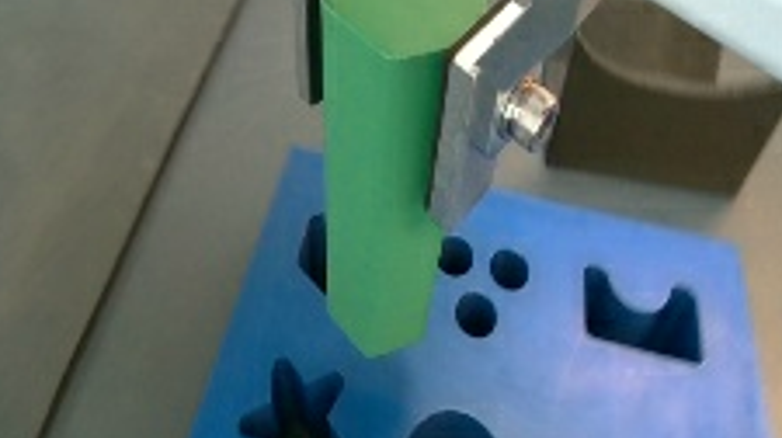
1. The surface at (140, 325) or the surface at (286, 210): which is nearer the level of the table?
surface at (140, 325)
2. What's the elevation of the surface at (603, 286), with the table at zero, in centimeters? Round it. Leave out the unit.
4
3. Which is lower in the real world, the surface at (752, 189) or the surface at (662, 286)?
surface at (752, 189)
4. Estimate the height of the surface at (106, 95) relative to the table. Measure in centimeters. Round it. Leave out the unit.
4
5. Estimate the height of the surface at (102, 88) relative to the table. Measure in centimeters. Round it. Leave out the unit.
5
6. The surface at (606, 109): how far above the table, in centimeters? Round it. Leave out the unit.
4
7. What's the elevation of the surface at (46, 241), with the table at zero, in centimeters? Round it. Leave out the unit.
4
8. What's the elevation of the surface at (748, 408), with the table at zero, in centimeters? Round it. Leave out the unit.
5
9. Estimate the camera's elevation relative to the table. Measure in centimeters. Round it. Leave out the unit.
26
